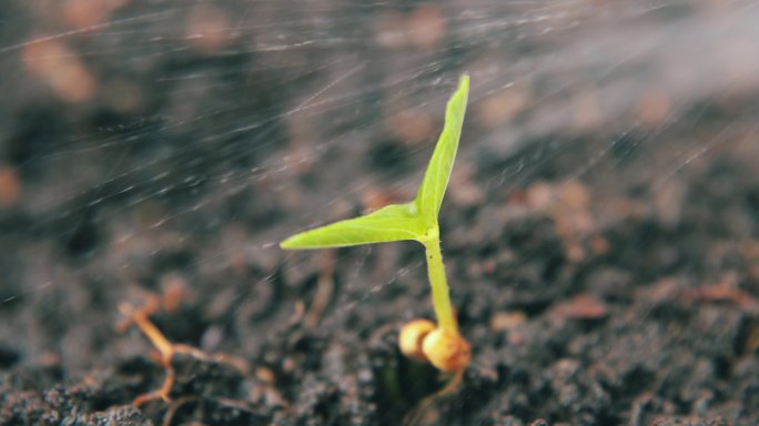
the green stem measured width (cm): 0.4
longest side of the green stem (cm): 2.0
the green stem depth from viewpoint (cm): 21.6
